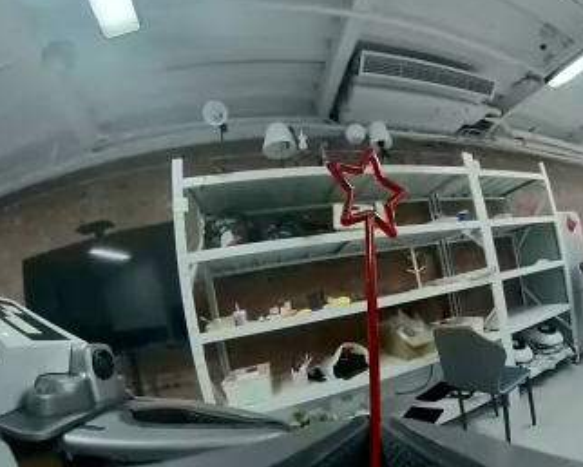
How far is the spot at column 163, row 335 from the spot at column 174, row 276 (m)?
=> 0.374 m
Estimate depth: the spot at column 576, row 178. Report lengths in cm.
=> 301.7 cm
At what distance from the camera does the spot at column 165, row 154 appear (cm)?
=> 248.7 cm
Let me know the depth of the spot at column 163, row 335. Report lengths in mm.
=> 1652 mm
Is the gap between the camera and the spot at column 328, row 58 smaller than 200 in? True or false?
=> true
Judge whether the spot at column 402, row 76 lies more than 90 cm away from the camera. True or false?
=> true
